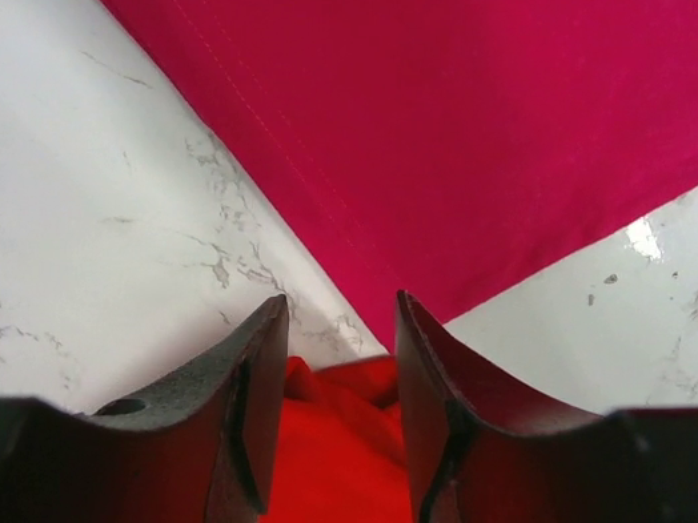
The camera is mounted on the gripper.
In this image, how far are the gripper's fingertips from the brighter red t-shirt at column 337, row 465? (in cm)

7.4 cm

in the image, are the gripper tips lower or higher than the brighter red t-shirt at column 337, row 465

higher

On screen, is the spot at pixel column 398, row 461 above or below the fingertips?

below

